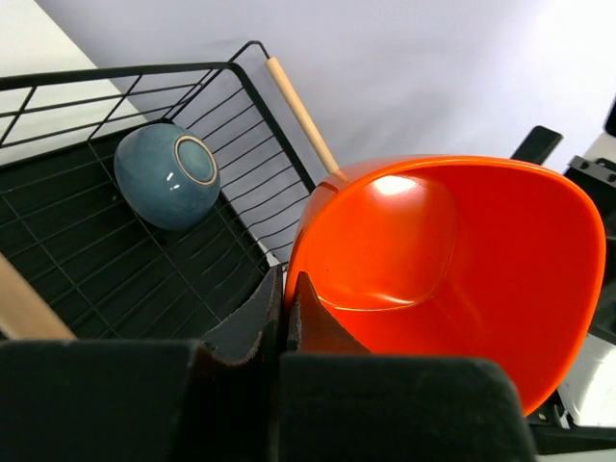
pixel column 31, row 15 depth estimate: 499 mm
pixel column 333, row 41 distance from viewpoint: 530 mm
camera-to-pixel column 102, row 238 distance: 422 mm
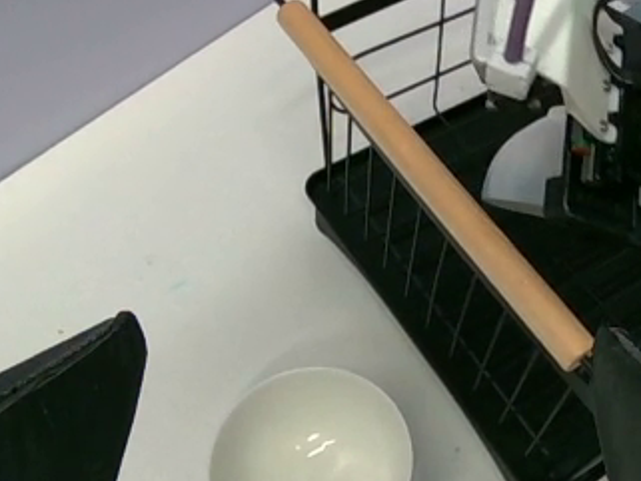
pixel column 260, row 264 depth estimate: 614 mm
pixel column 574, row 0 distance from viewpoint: 326 mm
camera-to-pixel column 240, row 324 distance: 587 mm
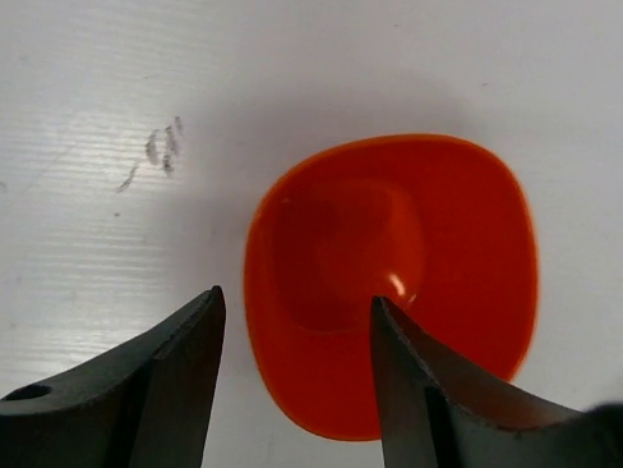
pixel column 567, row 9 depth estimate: 254 mm
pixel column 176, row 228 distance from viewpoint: 234 mm
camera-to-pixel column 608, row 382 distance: 294 mm
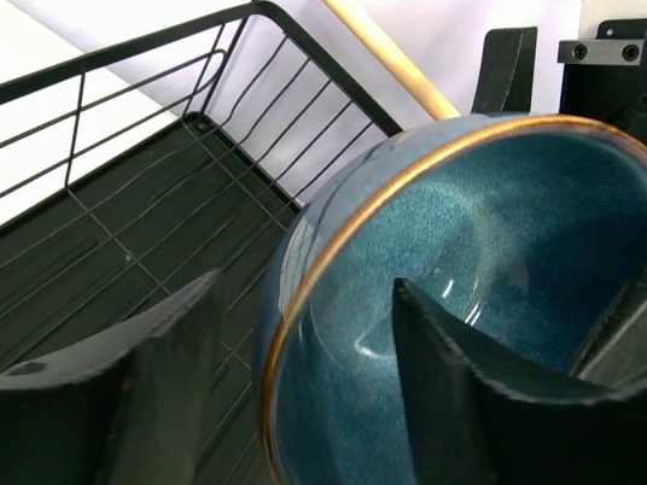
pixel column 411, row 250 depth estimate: 167 mm
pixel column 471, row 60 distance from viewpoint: 425 mm
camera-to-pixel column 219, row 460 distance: 358 mm
